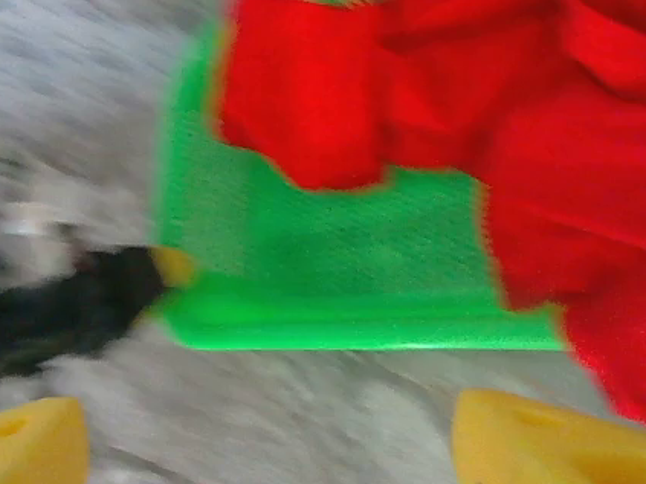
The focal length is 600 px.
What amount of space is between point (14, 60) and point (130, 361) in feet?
1.076

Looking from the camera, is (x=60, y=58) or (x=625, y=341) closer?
(x=625, y=341)

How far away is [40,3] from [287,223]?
0.926ft

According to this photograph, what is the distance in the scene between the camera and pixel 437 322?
0.317 m

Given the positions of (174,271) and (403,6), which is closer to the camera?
(403,6)

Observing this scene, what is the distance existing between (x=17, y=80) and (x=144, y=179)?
17.4cm

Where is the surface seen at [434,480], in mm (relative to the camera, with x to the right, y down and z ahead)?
(71, 154, 406)

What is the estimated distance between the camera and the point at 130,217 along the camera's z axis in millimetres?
645

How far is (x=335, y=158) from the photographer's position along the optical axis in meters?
0.425

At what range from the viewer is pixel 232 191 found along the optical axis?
1.689 feet

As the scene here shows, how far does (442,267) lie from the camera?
1.407 feet

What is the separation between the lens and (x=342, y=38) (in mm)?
405

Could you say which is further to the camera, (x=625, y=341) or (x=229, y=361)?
(x=229, y=361)

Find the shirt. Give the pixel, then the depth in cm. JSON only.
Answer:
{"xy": [460, 121], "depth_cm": 36.9}

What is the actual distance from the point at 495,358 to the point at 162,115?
439 mm

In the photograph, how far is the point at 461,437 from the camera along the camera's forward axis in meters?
0.095

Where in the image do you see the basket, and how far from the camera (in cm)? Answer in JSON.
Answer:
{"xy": [307, 324], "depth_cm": 37.3}

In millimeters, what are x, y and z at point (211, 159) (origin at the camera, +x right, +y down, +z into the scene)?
(-95, -70, 497)

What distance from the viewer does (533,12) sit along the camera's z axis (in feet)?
1.163
